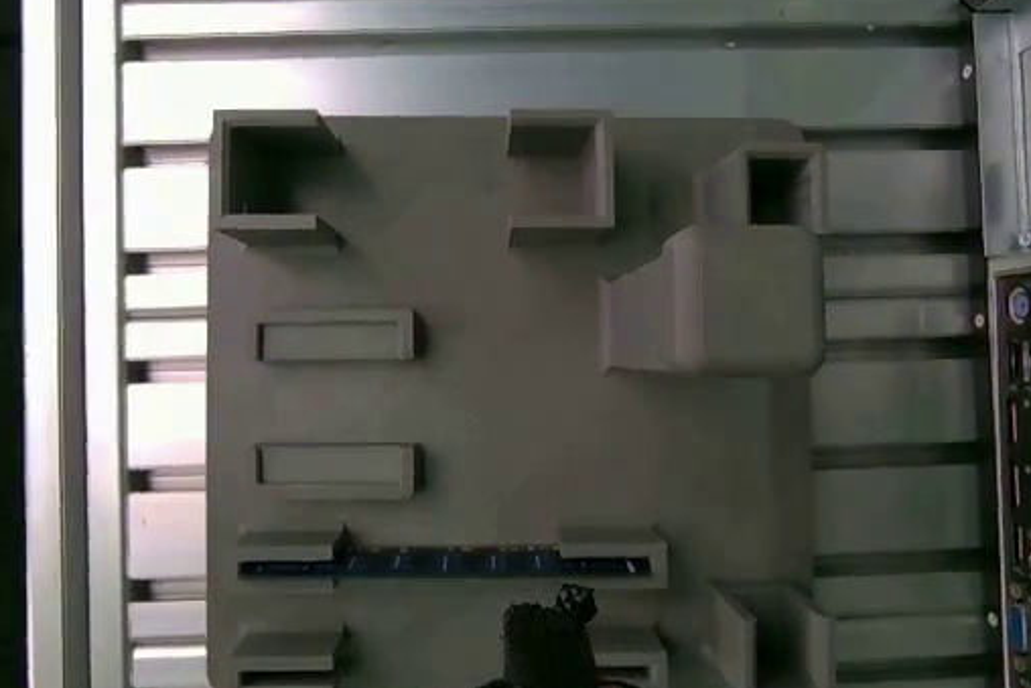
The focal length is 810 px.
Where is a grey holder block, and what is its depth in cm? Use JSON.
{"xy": [725, 303], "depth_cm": 15.1}
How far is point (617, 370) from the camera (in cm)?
28.5
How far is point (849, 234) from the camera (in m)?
0.300
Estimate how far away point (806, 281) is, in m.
0.152
